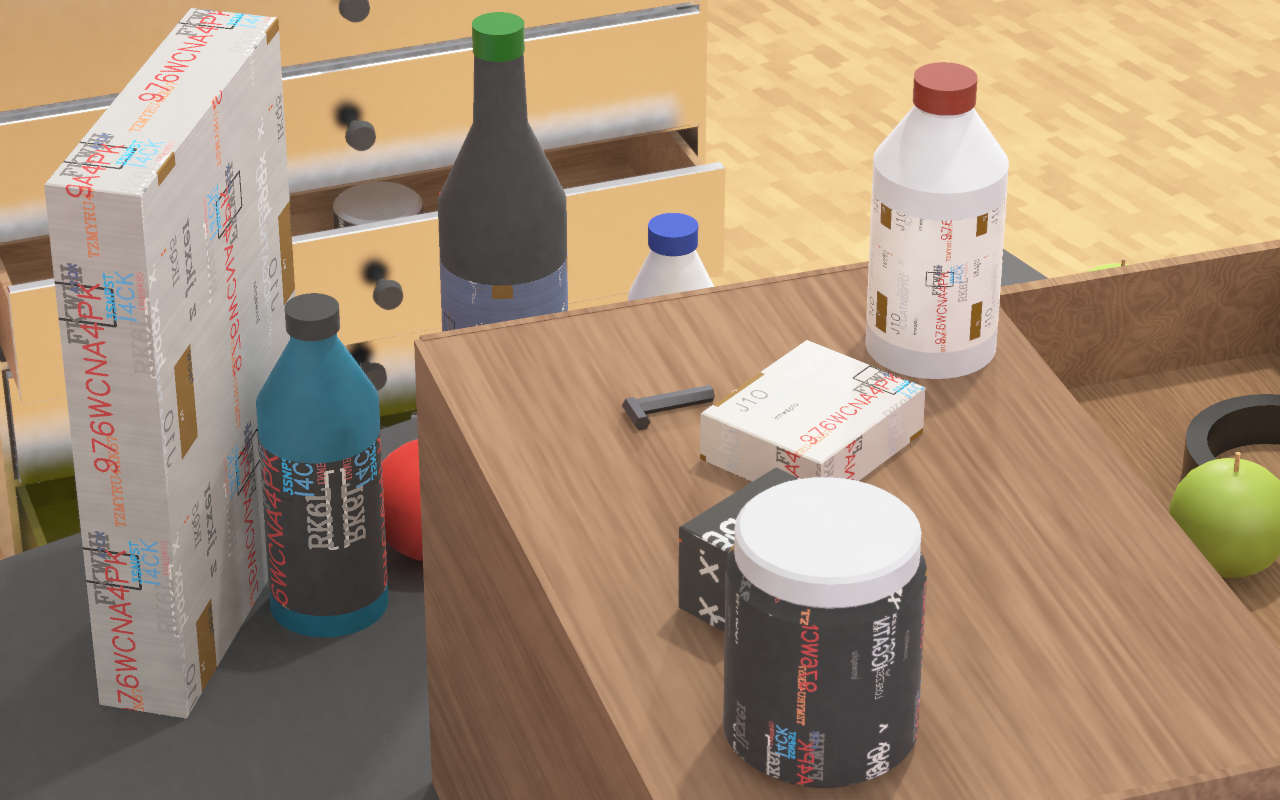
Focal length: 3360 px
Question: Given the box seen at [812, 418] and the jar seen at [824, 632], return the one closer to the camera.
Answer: Comparing how far the box seen at [812, 418] and the jar seen at [824, 632] are from the camera, the nearer is the jar.

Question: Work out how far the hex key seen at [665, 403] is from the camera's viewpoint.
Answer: The hex key seen at [665, 403] sits 1.60 meters from the camera.

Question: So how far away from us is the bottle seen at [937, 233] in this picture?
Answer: The distance from the camera to the bottle seen at [937, 233] is 1.59 meters.

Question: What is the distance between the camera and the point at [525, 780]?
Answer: The camera depth at the point at [525, 780] is 1.59 meters.

